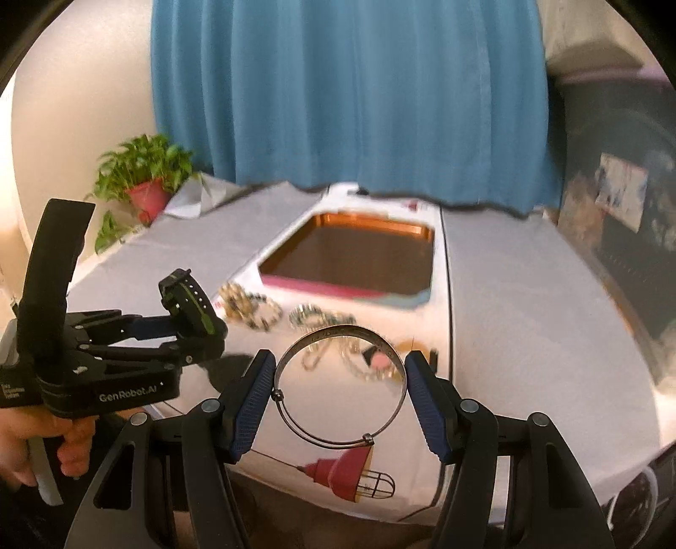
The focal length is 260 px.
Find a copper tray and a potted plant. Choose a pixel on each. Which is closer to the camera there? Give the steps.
Copper tray: at (343, 254), depth ≈ 43.2 cm
Potted plant: at (151, 164), depth ≈ 50.8 cm
Compare the depths: 43.2 < 50.8
Answer: copper tray
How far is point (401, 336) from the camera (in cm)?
27.6
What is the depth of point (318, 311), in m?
0.315
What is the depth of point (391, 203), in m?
0.642
